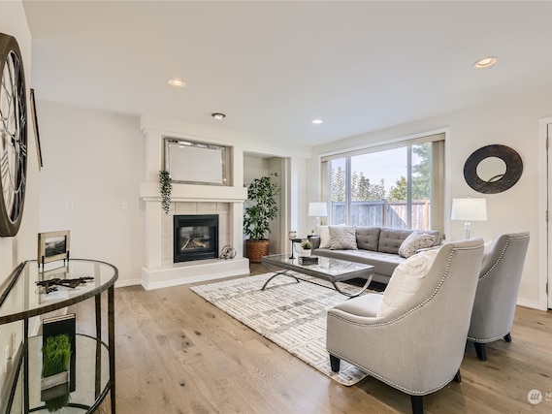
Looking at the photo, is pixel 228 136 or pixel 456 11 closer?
pixel 456 11

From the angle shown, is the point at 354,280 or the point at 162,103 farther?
the point at 354,280

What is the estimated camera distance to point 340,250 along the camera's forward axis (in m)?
4.50

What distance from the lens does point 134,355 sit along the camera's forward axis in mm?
2243

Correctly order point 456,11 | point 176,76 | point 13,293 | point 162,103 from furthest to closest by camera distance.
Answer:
1. point 162,103
2. point 176,76
3. point 456,11
4. point 13,293

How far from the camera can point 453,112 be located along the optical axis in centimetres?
373

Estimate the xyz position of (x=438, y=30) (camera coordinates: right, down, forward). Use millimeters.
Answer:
(1195, -1299, 2020)

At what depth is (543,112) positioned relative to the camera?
297 centimetres

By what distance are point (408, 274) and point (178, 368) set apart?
1711 mm

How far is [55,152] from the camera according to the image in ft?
12.2

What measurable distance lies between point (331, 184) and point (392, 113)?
2135mm

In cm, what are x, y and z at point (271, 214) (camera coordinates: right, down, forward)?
(-9, 17, 608)

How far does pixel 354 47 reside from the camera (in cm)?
226

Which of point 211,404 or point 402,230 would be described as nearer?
point 211,404

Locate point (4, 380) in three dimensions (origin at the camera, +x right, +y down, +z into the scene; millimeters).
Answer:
(-1265, 811, 1383)

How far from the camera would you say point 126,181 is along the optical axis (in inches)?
166

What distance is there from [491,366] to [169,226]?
4.15 m

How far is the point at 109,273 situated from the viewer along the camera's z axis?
1.49 meters

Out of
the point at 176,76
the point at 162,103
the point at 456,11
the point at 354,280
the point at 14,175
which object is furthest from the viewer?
the point at 354,280

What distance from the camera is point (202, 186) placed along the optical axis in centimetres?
459

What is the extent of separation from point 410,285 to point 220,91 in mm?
2788

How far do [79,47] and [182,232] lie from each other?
9.47 feet

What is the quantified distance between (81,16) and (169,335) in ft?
8.31
